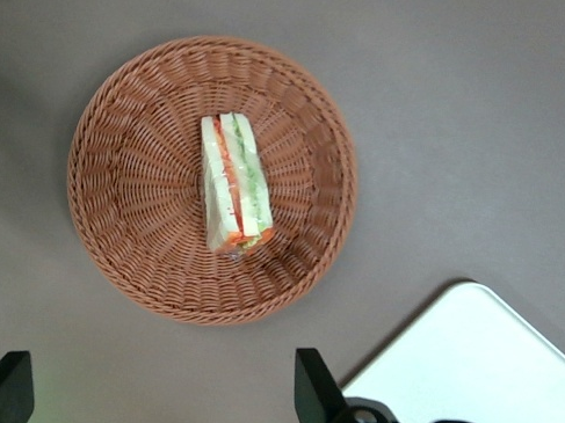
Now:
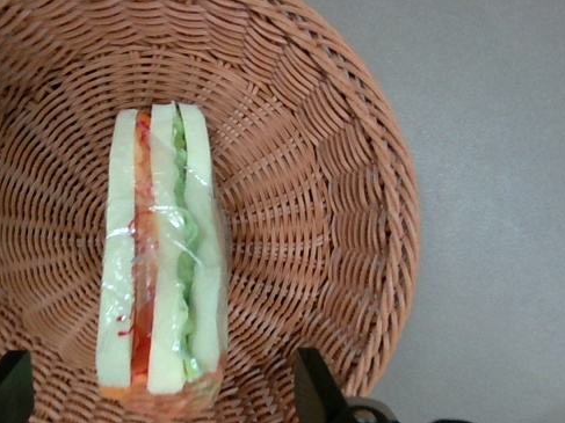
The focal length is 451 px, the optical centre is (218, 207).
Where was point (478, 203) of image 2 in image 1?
[389, 162]
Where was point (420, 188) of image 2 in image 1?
[358, 154]
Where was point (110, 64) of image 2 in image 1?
[194, 92]
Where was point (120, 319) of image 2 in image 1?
[229, 208]
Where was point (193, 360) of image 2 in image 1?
[261, 223]
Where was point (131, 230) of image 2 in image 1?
[224, 174]
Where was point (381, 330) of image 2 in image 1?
[340, 225]
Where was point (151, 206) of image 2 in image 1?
[230, 163]
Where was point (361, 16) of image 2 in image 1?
[325, 66]
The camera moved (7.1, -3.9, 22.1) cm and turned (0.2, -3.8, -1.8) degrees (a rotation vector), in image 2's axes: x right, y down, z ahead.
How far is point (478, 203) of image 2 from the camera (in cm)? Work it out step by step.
Same point in image 1: (389, 162)
Lens distortion: small
With the camera's turn undone = (389, 162) rotated by (-0.2, 3.8, 1.8) degrees = (425, 168)
Parallax in x = 425 − 478 = -53 px
Pixels from centre = 425 − 218 = 207 px
Depth = (focal length × move right − pixels from centre × move ahead) ÷ parallax = (451 × 7.1 − 207 × 22.1) ÷ (-53) = (3202.1 − 4574.7) ÷ (-53) = -1372.6 ÷ (-53) = 25.9 cm
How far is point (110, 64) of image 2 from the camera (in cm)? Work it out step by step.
Same point in image 1: (194, 92)
Lens distortion: small
With the camera's turn undone = (194, 92) rotated by (-0.2, 3.8, 1.8) degrees = (228, 94)
Parallax in x = 228 − 110 = 118 px
Pixels from centre = 228 − 218 = 10 px
Depth = (focal length × move right − pixels from centre × move ahead) ÷ parallax = (451 × 7.1 − 10 × 22.1) ÷ 118 = (3202.1 − 221) ÷ 118 = 2981.1 ÷ 118 = 25.3 cm
